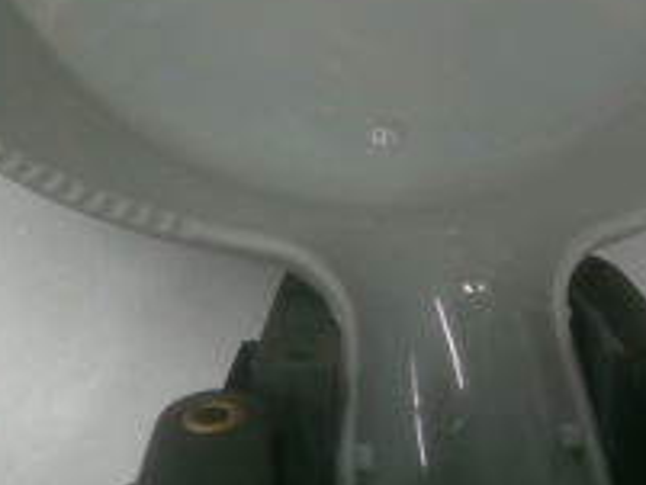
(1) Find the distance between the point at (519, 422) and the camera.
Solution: 7.4 centimetres
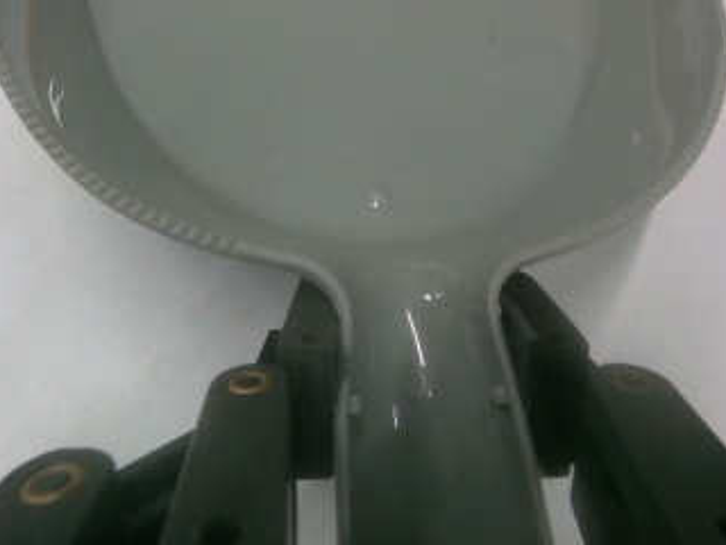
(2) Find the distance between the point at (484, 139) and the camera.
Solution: 14.2 centimetres
